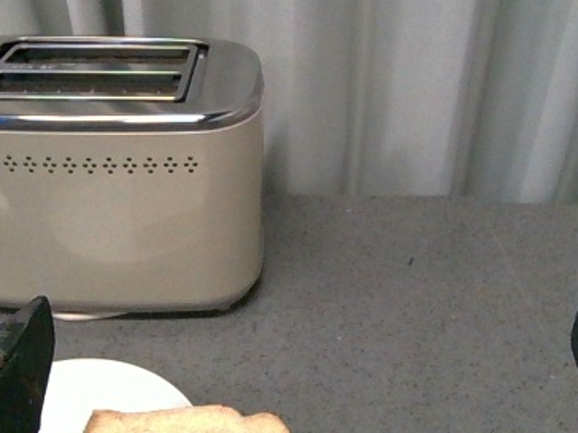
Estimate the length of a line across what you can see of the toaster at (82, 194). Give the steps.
Actual span ≈ 22.1 cm
Opposite edges: (82, 37), (82, 313)
Span in the image = 313 − 37 = 276 px
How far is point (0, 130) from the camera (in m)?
0.41
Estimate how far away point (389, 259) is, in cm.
56.6
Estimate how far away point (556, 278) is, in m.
0.54
